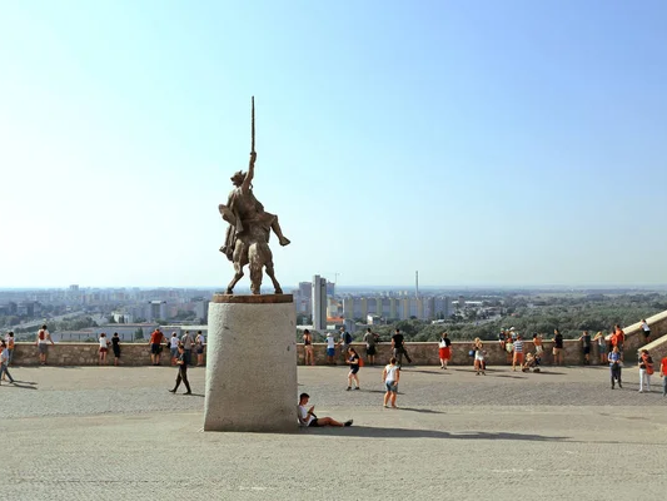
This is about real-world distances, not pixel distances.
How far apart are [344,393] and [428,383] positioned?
2712 millimetres

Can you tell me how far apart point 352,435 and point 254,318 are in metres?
2.42

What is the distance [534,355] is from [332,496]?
14746mm

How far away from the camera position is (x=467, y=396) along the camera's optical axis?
16.0 m

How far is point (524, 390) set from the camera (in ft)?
55.5

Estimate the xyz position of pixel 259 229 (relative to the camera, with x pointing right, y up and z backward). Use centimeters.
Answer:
(-132, 37, -1247)

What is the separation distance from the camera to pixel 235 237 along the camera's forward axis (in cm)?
1259

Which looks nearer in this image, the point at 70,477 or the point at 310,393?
the point at 70,477

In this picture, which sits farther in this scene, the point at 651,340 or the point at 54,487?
the point at 651,340

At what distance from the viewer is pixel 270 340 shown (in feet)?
37.3

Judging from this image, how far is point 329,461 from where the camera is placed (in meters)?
8.59

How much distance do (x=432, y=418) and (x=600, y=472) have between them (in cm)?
497

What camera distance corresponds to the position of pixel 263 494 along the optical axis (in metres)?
7.14

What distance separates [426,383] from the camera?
17.9 metres

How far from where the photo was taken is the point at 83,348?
2157 cm

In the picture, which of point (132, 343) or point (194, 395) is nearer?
point (194, 395)

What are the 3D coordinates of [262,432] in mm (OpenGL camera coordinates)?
(-1141, -2912, -11149)

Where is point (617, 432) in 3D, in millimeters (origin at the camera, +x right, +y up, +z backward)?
(4609, -2957, -11399)

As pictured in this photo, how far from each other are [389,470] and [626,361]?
16797 mm

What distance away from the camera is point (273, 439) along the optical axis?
1032 centimetres

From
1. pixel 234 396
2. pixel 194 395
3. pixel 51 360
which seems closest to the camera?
pixel 234 396

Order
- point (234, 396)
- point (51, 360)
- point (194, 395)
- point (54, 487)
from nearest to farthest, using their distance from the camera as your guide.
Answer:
point (54, 487) → point (234, 396) → point (194, 395) → point (51, 360)

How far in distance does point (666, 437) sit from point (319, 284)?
15414 millimetres
